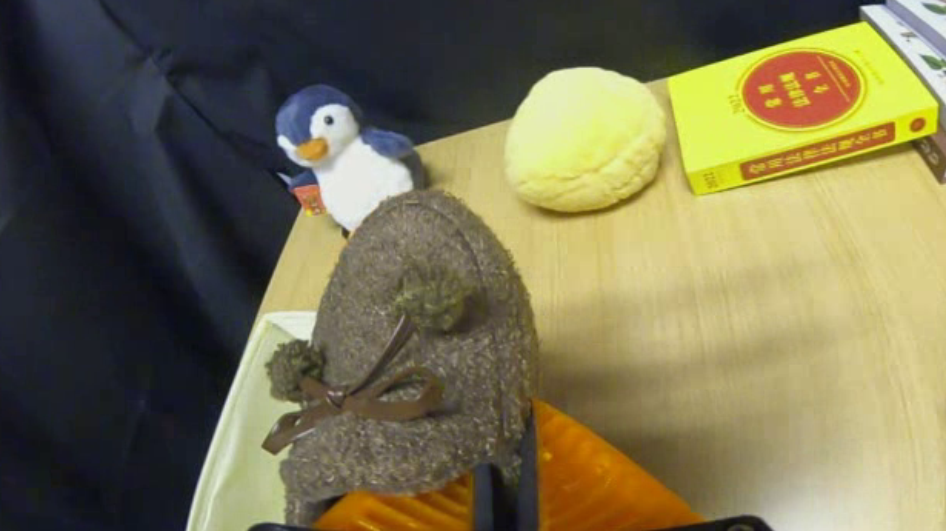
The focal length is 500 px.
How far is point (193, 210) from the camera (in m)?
0.877
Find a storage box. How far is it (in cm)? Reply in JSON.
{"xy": [229, 464], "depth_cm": 27.6}
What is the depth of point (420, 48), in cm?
73.9
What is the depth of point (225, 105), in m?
0.881
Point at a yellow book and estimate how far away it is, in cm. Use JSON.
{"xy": [799, 105], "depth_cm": 44.6}
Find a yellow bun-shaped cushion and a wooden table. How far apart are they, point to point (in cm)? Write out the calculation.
Yellow bun-shaped cushion: at (583, 137), depth ~ 46.7 cm
Wooden table: at (788, 319), depth ~ 36.2 cm
Difference in the image plane ~ 24.2 cm
Depth difference = 46.7 - 36.2 = 10.5 cm
Total distance = sqrt(difference in the image plane**2 + depth difference**2) = sqrt(24.2**2 + 10.5**2) = 26.4 cm
